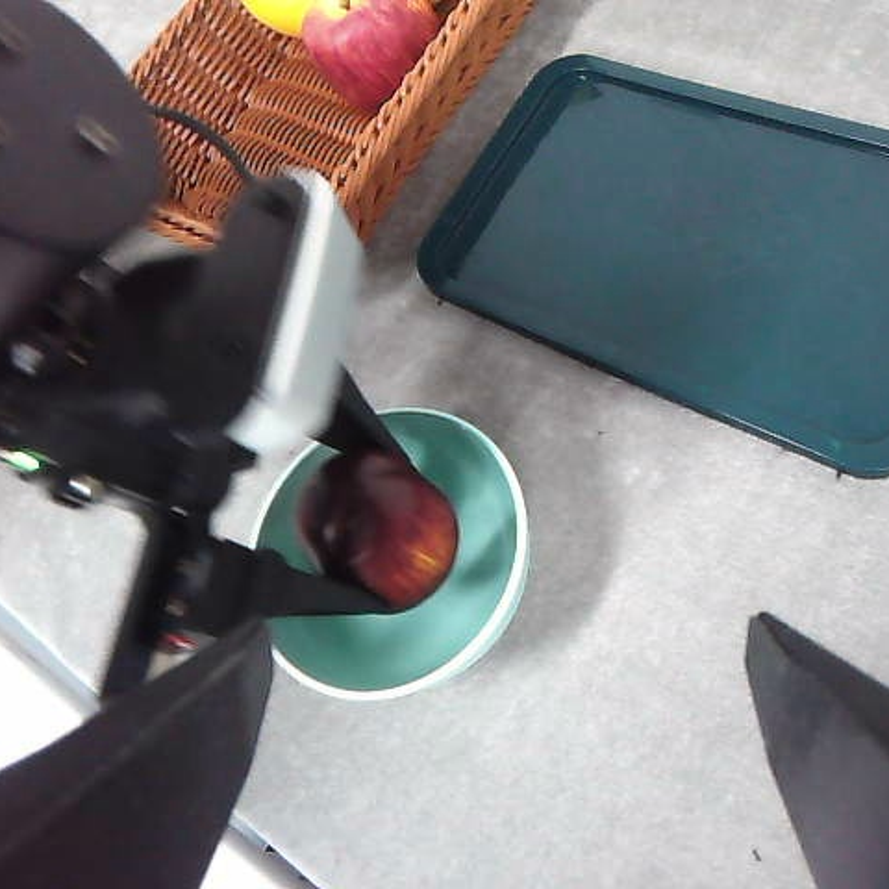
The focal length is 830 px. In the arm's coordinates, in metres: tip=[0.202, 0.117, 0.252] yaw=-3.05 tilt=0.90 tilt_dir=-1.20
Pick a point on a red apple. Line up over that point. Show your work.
Red apple: pixel (376, 526)
Going straight down, the gripper lands at: (702, 788)
Offset right in the picture ≈ -0.090 m
Offset up in the picture ≈ 0.075 m
Picture right, in the arm's axes = (cos(yaw), sin(yaw)) = (cos(-3.05), sin(-3.05)) = (-0.996, -0.091)
Picture up, in the arm's axes = (-sin(yaw), cos(yaw)) = (0.091, -0.996)
Move = offset right × picture right + offset up × picture up = -0.090 × (-0.996, -0.091) + 0.075 × (0.091, -0.996) = (0.096, -0.067) m
Target = tip + move = (0.202, 0.117) + (0.096, -0.067) = (0.298, 0.050) m
Length of the move = √(0.096² + (-0.067)²) = 0.117 m
Lined up before moving (within 0.02 m)? 0.117 ≥ 0.02, so no
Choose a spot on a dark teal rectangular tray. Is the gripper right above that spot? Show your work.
Dark teal rectangular tray: pixel (797, 273)
Going straight down, the gripper lands at: (702, 788)
Offset right in the picture ≈ 0.065 m
Offset up in the picture ≈ 0.218 m
Picture right, in the arm's axes = (cos(yaw), sin(yaw)) = (cos(-3.05), sin(-3.05)) = (-0.996, -0.091)
Picture up, in the arm's axes = (-sin(yaw), cos(yaw)) = (0.091, -0.996)
Move = offset right × picture right + offset up × picture up = 0.065 × (-0.996, -0.091) + 0.218 × (0.091, -0.996) = (-0.045, -0.223) m
Target = tip + move = (0.202, 0.117) + (-0.045, -0.223) = (0.157, -0.106) m
Length of the move = √((-0.045)² + (-0.223)²) = 0.227 m
Lined up (within 0.02 m)? 0.227 ≥ 0.02, so no
